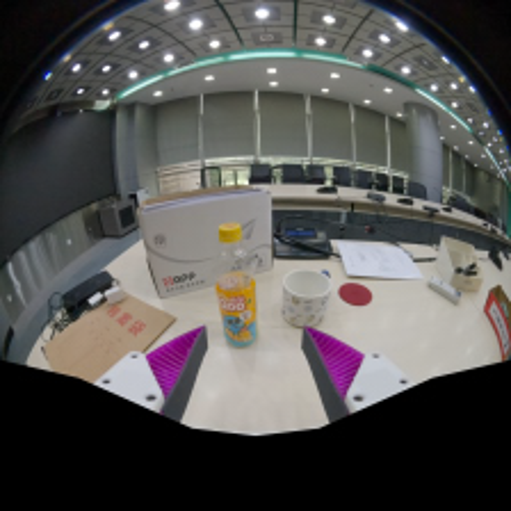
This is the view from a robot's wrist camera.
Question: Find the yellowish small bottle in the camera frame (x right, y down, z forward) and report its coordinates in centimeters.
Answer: -2.7, 2.1, 26.8

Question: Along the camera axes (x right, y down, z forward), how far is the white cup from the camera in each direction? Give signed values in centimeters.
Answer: 7.2, 7.4, 33.4

